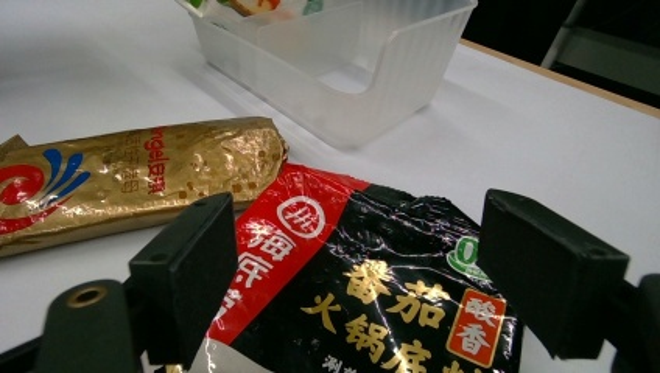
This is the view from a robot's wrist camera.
1. Would you say the spot at pixel column 386, row 306 lies more than 0.09 m from where the camera is? Answer yes or no.
Yes
2. So how much further back is the spot at pixel column 122, row 59 than the spot at pixel column 84, row 292, then in m?
About 0.286 m.
3. I'm trying to tell which is farther from the camera, the spot at pixel column 598, row 120 or the spot at pixel column 502, row 218.
The spot at pixel column 598, row 120, I'd say.
4. what is distance of the spot at pixel column 318, row 111 to the camera
I need it in m.
The camera is 0.252 m from the spot at pixel column 318, row 111.
